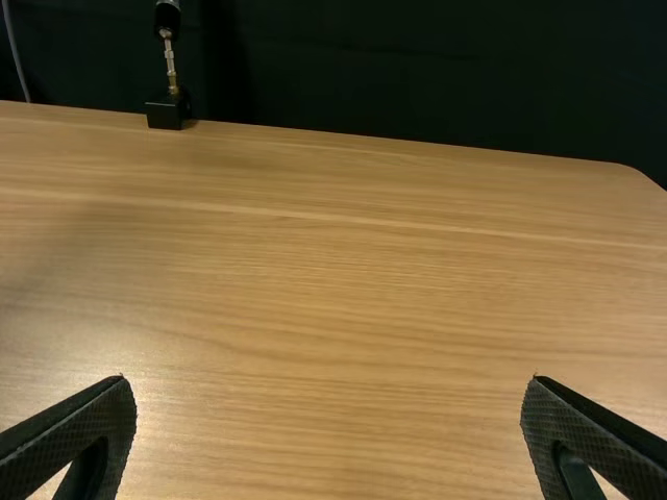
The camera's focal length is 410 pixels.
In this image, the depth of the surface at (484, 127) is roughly 70.2 cm.
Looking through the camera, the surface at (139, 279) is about 32.0 cm away.
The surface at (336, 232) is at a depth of 39.7 cm.
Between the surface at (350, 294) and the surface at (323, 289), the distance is 2.2 cm.
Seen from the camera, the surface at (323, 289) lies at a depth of 33.1 cm.
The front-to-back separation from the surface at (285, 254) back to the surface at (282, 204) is 6.7 cm.
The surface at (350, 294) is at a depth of 32.9 cm.
